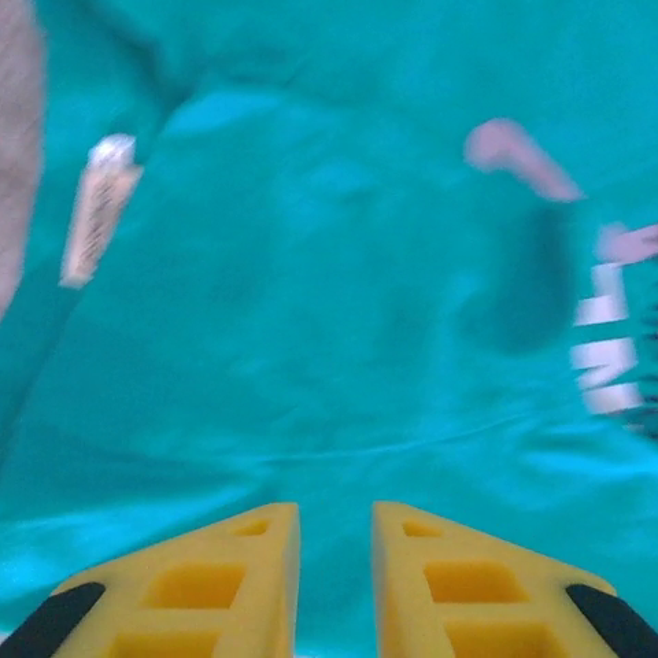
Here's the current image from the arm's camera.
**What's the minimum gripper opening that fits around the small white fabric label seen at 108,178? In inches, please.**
0.5

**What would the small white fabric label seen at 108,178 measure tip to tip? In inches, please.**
2.1

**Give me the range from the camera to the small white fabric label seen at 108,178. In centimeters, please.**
17.1

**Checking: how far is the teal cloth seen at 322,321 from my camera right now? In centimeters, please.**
18.0

